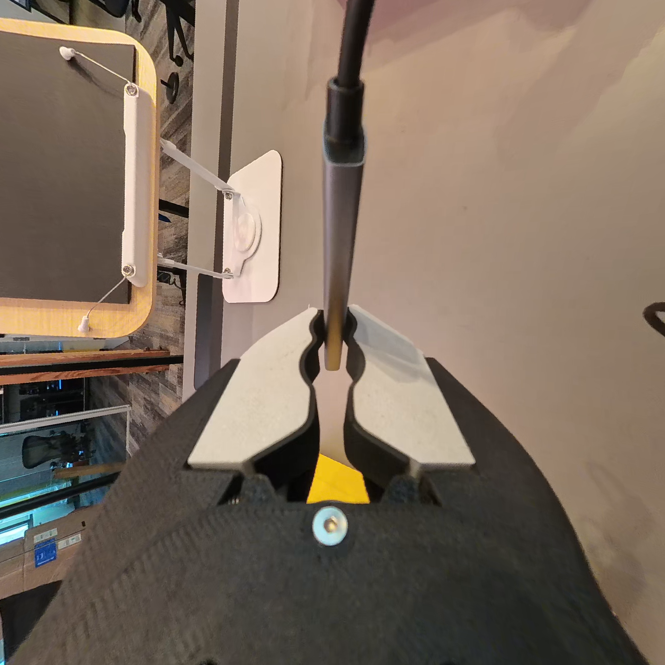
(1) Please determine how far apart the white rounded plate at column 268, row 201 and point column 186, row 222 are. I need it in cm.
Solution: About 236 cm apart.
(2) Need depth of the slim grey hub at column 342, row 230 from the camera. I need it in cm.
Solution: About 7 cm.
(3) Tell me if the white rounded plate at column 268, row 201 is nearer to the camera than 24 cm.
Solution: No
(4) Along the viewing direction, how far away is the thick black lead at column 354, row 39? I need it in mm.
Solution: Around 50 mm.
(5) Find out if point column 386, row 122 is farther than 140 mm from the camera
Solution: Yes
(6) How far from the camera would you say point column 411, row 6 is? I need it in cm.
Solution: Somewhere near 27 cm.
